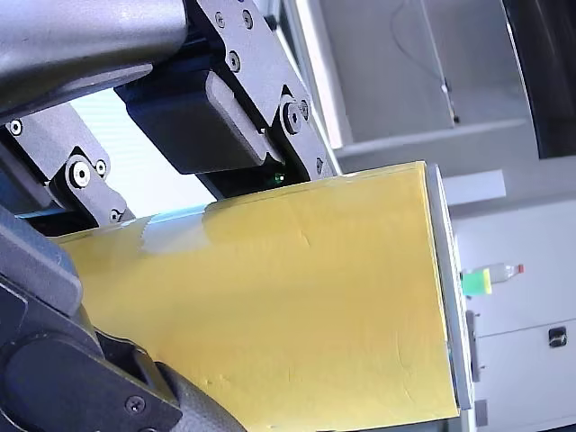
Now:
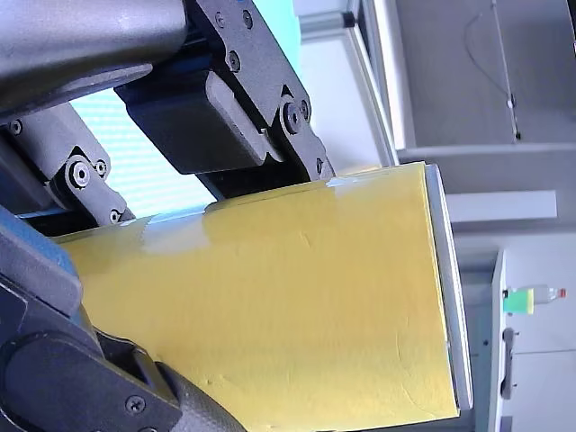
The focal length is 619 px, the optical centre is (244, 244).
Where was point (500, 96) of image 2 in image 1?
[434, 82]
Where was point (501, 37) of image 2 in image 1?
[429, 22]
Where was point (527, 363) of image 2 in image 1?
[491, 344]
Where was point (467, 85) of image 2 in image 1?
[399, 76]
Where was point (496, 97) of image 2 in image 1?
[430, 84]
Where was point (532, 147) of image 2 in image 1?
[472, 128]
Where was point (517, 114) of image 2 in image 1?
[453, 98]
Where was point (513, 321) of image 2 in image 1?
[472, 304]
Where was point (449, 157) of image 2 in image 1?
[388, 150]
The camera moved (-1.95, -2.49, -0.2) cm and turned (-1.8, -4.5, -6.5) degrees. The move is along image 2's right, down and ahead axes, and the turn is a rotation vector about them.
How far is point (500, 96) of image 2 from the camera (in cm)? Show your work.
Same point in image 1: (434, 82)
Lens distortion: too large to triangulate
Depth ≈ 225.6 cm
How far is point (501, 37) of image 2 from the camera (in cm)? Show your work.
Same point in image 1: (429, 22)
Lens distortion: too large to triangulate
Depth ≈ 219.1 cm
